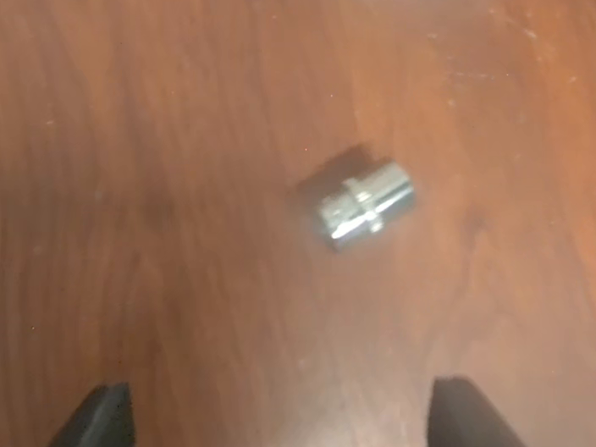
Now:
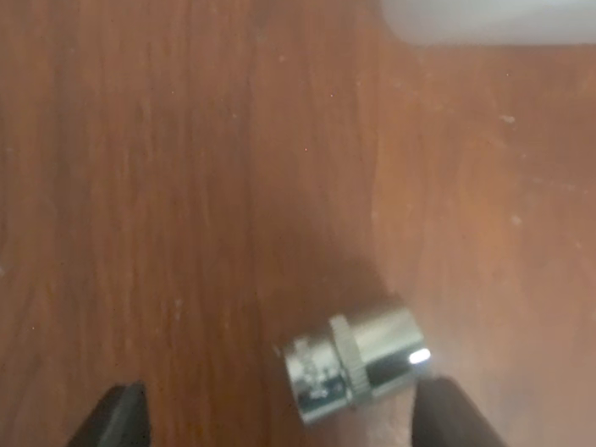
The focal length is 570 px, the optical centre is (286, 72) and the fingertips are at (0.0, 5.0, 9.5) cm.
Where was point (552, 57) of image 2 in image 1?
out of view
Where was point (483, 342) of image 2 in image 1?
[445, 188]
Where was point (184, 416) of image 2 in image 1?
[250, 276]
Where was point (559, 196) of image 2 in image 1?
[476, 83]
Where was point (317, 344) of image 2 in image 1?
[338, 197]
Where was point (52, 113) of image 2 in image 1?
[118, 76]
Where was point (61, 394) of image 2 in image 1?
[158, 277]
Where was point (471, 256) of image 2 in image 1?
[426, 131]
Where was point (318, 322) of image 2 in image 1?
[335, 186]
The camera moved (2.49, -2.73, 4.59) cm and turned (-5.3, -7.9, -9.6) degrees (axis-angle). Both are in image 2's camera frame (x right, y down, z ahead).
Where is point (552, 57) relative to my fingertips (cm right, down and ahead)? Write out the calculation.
Match in image 1: out of view, so can't triangulate
Depth by eye ≈ 13.3 cm
Right of the camera = (x − centre x) × depth ÷ focal length = (552 − 286) × 13.3 ÷ 570 = 6.2 cm
Down from the camera = (y − centre y) × depth ÷ focal length = (57 − 72) × 13.3 ÷ 570 = -0.3 cm
From the fingertips = (right, down, depth) − fingertips = (6.2, -0.3, 13.3) − (0.0, 5.0, 9.5) = (6.2, -5.3, 3.8) cm
Between the fingers? no
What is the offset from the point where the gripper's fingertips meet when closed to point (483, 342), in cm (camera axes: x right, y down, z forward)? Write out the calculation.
Match in image 1: (445, 188)
Lens distortion: small
Corrected for the turn = (445, 188) rotated by (5.3, 7.9, 9.6) degrees = (511, 170)
Disparity in y = 170 − 342 = -172 px
Pixels from centre = 170 − 72 = 98 px
Depth = (focal length × move down − pixels from centre × move ahead) ÷ disparity = (570 × (-2.73) − 98 × 4.59) ÷ (-172) = (-1556.1 − 449.82) ÷ (-172) = -2005.92 ÷ (-172) = 11.7 cm
Right of the camera ≈ 4.1 cm
Down from the camera ≈ 5.2 cm
From the fingertips = (right, down, depth) − fingertips = (4.1, 5.2, 11.7) − (0.0, 5.0, 9.5) = (4.1, 0.2, 2.2) cm
Between the fingers? no
